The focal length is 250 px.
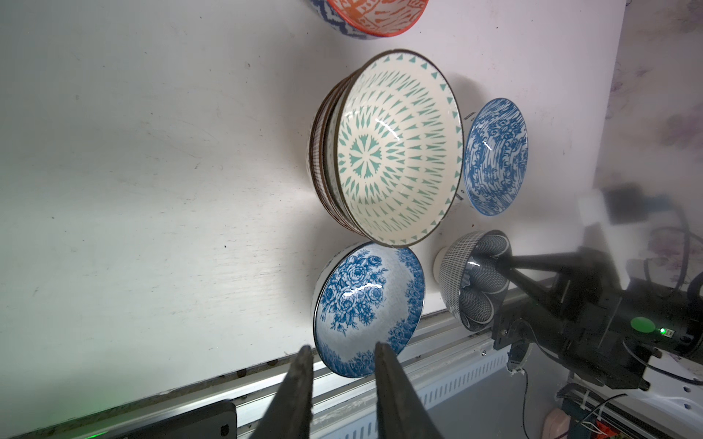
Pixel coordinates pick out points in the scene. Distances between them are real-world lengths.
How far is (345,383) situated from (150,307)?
21.3cm

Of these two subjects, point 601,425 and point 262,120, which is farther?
point 601,425

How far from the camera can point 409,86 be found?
6.86 inches

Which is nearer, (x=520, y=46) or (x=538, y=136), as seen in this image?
(x=520, y=46)

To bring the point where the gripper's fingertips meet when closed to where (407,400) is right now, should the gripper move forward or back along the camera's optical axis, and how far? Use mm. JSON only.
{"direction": "back", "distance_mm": 29}

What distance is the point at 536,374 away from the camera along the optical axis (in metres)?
0.55

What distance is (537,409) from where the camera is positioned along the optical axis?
1.937ft

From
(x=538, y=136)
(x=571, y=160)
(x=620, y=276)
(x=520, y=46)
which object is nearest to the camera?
(x=620, y=276)

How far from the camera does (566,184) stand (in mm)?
489

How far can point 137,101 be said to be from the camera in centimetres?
16.2

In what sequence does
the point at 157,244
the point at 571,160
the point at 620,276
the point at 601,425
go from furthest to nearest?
the point at 601,425, the point at 571,160, the point at 620,276, the point at 157,244

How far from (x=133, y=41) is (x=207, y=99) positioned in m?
0.05

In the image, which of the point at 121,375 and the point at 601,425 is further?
the point at 601,425

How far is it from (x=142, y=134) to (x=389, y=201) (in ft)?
0.60

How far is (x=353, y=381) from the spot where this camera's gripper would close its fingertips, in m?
0.24

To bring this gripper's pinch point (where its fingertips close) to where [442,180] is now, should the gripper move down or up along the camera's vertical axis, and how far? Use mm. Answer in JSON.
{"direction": "up", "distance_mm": 77}

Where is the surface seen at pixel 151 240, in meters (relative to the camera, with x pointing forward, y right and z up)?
(0.177, -0.140, -0.016)

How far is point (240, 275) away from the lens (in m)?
0.21

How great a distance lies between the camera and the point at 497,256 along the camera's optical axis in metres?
0.32

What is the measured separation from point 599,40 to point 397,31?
0.56 m

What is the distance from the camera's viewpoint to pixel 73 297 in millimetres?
161

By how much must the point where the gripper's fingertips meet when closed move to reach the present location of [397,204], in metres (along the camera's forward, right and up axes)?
(0.112, 0.042, 0.060)

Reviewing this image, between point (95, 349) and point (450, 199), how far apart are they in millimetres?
274

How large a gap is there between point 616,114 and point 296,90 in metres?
0.80

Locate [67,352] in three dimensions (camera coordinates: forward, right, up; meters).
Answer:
(0.163, -0.186, -0.084)

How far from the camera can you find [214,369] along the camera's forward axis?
0.693ft

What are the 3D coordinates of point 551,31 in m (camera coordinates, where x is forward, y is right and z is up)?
(0.384, 0.319, 0.272)
